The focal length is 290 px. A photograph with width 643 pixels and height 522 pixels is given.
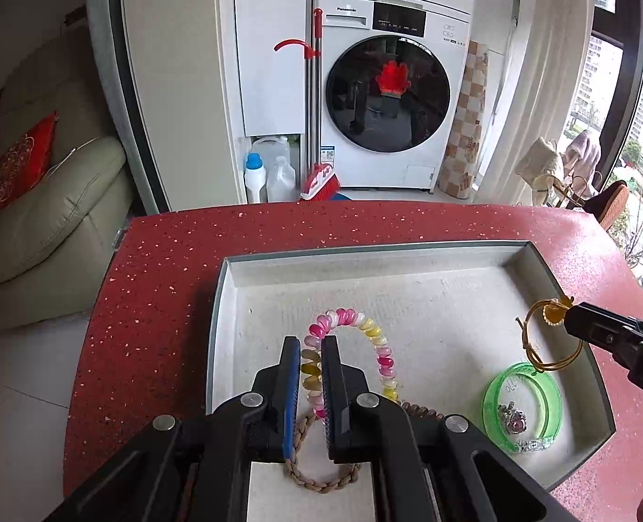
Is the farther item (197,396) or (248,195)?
(248,195)

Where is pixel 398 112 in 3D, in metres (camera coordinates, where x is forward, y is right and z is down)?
(0.980, 0.303, -0.582)

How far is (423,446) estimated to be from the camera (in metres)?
0.060

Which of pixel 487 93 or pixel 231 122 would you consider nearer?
pixel 231 122

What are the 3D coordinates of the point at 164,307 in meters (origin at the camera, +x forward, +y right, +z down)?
(0.216, -0.134, 0.039)

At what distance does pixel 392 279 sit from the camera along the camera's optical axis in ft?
0.780

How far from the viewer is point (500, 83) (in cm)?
101.9

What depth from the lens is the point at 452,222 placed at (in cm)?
30.6

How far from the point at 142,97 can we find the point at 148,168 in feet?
0.815

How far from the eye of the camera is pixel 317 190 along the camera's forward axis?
0.967m

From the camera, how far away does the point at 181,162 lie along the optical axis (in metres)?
0.763

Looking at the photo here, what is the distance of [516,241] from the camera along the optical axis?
23.3 cm

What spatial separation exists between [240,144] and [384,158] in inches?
23.45

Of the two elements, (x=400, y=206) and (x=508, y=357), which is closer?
(x=508, y=357)

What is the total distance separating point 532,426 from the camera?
0.144 metres

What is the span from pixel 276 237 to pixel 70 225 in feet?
1.890

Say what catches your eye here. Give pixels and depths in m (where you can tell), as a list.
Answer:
- shallow white-lined tray (368, 254): 0.221 m
- washing machine (389, 93): 0.921 m
- pink-stone ring (514, 419)
- brown spiral coil (423, 411)
- red broom (319, 182): 0.977 m
- braided brown hair tie (309, 474)

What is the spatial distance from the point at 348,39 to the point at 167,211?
0.872m
